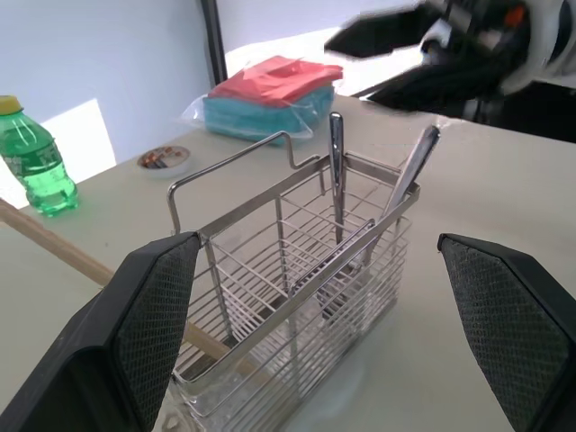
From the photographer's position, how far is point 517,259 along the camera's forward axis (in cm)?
7.5

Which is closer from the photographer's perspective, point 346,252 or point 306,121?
point 346,252

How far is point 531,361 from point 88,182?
0.623 m

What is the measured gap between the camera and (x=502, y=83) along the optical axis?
7.93 inches

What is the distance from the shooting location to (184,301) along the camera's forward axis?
0.292 ft

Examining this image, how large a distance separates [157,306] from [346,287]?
0.611 ft

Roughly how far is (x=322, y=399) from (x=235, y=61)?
0.920 meters

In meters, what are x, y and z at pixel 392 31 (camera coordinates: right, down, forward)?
(0.069, -0.123, 0.232)

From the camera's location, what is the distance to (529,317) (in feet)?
0.215

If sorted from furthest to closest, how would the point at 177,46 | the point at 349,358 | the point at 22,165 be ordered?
the point at 177,46 → the point at 22,165 → the point at 349,358

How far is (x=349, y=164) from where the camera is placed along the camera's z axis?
28.7cm

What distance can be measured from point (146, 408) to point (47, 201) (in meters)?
0.527

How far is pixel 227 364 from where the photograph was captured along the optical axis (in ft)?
0.519

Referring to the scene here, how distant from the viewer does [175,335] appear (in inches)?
3.18

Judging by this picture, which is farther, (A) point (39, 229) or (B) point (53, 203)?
(B) point (53, 203)

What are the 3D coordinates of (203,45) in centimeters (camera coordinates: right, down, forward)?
(-21.1, -43.8, 89.7)

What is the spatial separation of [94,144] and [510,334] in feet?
2.831

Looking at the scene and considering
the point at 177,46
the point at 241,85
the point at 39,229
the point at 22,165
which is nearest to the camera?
the point at 39,229

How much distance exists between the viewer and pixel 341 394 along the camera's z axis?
27.3 cm

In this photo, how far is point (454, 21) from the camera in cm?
20.7

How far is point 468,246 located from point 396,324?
0.837 ft

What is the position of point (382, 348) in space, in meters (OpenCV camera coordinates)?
(0.080, 0.111, 0.303)
